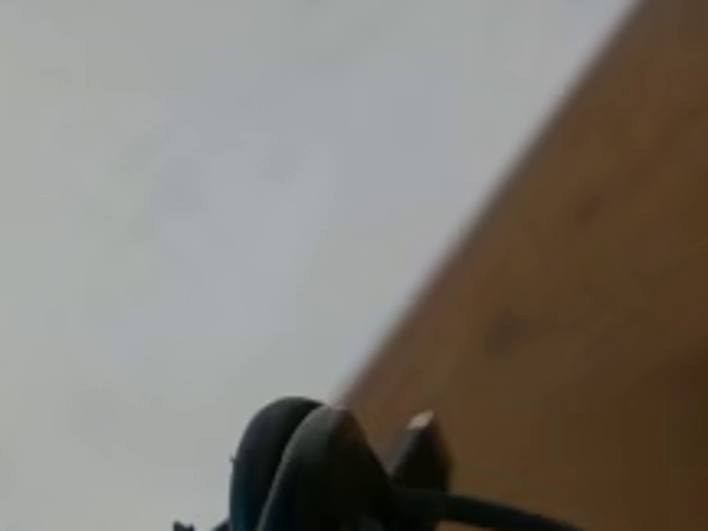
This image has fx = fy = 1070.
Along the viewing direction, how far away is pixel (286,116)?
A) 54.4 centimetres
B) 97.2 centimetres
A

Along the viewing direction, how far away is pixel (421,391)?
A) 96.2 centimetres
B) 276.5 centimetres
C) 163.1 centimetres
D) 56.7 centimetres
D

Along the viewing direction, how far away is pixel (178,486)?
A) 58.3 centimetres
B) 28.2 centimetres
A

Along the viewing direction, how far away is pixel (522,408)?
A) 50.5 centimetres
B) 89.5 centimetres
C) 28.5 centimetres
D) 16.1 centimetres
A

Along the viewing direction, how far away is pixel (113,34)?
A) 49.9 centimetres
B) 81.0 centimetres
A

Along the viewing direction, how far away is pixel (276,21)?
A) 52.7 centimetres
B) 251.3 centimetres
C) 24.1 centimetres
D) 115.1 centimetres
A

Pixel (178,122) is how far from the camera?
A) 113.7 centimetres
B) 52.4 centimetres
B

